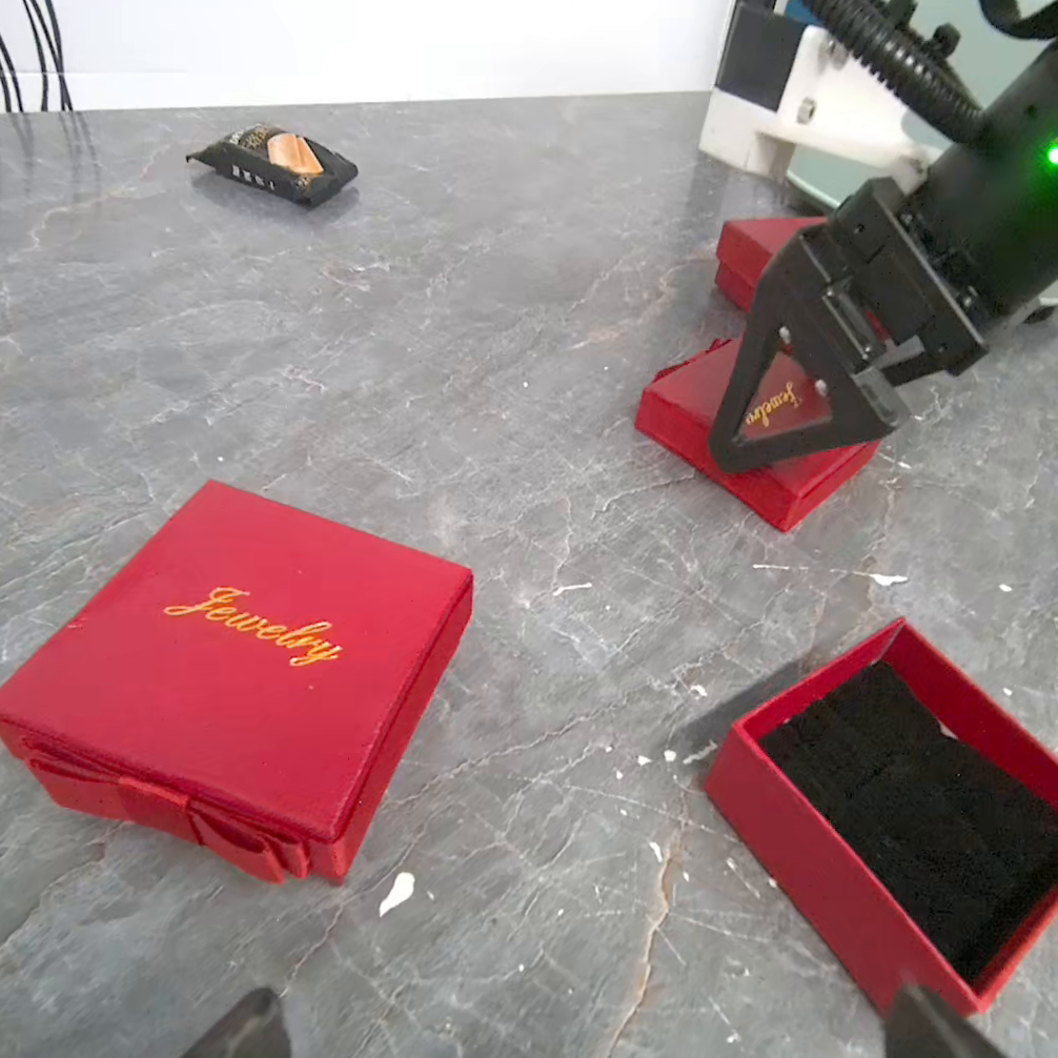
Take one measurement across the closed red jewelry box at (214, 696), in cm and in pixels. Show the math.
True span: about 9.1 cm
Edges: (166, 831), (284, 505)
Span in pixels = sqrt((284 - 166)^2 + (831 - 505)^2) = 347 px
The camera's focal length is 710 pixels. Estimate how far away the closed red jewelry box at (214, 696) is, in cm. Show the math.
Depth = focal length * true span / span in pixels = 710 * 9.1 / 347 = 18.6 cm
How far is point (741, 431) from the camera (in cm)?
28.8
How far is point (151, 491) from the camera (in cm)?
25.4
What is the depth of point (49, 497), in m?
0.244
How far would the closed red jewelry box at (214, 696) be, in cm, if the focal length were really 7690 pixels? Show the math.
Depth = focal length * true span / span in pixels = 7690 * 9.1 / 347 = 201.7 cm
